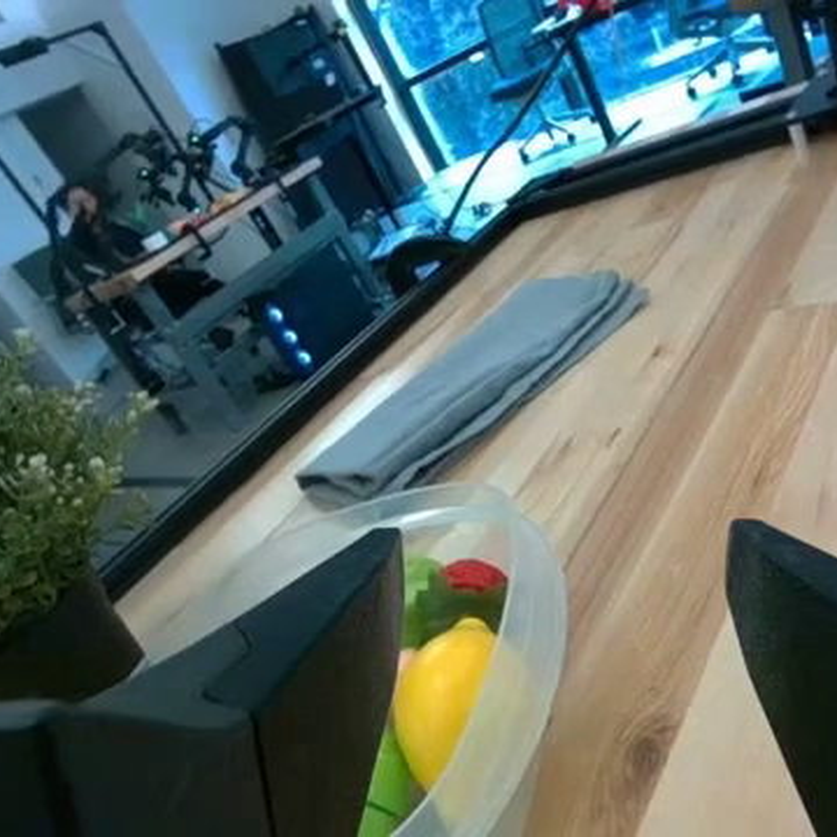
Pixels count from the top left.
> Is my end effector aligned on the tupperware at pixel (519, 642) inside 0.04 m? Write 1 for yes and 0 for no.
0
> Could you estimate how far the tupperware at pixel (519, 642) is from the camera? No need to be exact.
around 0.23 m
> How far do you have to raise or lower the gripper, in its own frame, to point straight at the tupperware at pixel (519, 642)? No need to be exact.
0.08 m down
